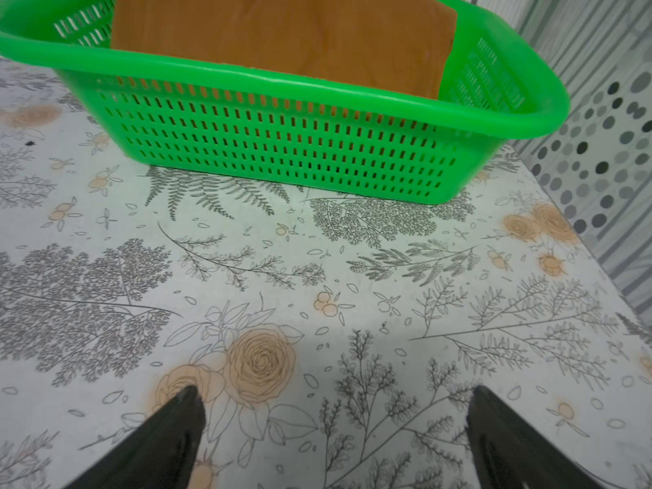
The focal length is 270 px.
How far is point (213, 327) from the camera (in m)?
0.17
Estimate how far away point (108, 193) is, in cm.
22.0
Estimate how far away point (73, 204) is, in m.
0.21
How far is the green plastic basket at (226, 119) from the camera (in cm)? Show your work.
Actual size ≈ 31.9 cm
Opposite edges: (82, 101), (569, 101)
Size in the image = 569 − 82 = 487 px
Depth = focal length × actual size ÷ size in the image = 270 × 31.9 ÷ 487 = 17.7 cm
